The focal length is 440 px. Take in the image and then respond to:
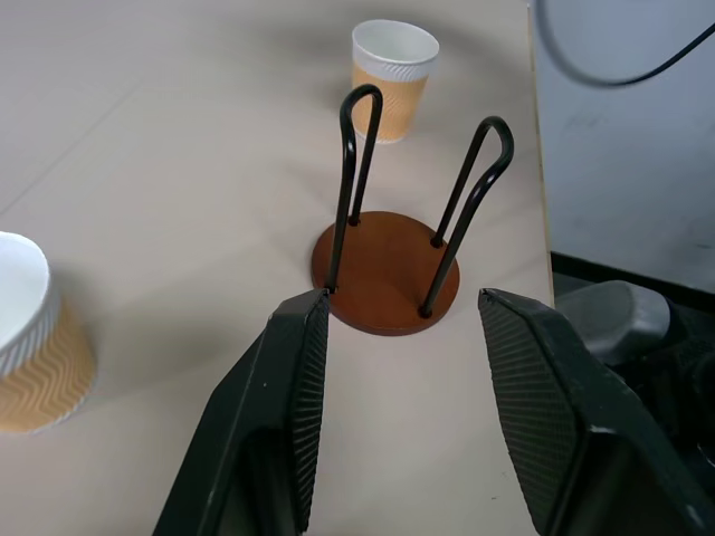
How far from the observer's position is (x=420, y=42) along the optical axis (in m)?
0.37

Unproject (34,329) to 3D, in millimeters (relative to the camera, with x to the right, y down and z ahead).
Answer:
(-130, 24, 174)

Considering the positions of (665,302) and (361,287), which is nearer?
(361,287)

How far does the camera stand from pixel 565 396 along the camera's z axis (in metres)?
0.06

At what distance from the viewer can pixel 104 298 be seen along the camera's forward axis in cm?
28.0

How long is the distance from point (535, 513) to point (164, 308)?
0.26 metres

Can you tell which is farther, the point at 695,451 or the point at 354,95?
the point at 695,451

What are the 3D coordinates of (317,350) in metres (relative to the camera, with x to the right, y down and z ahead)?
(-0.008, 0.015, 0.084)

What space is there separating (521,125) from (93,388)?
1.403 ft

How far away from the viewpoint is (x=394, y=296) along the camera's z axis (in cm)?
29.2

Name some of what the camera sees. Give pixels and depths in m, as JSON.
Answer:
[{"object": "holder", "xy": [385, 269], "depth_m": 0.304}]

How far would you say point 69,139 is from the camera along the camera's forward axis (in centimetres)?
36.3

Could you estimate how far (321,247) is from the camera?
31.4 centimetres

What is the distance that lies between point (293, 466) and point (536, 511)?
4.2 cm

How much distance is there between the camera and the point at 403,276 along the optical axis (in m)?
0.30

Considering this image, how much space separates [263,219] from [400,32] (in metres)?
0.20

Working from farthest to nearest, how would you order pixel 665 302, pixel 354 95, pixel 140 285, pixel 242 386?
pixel 665 302
pixel 140 285
pixel 354 95
pixel 242 386

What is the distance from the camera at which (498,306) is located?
3.65 inches
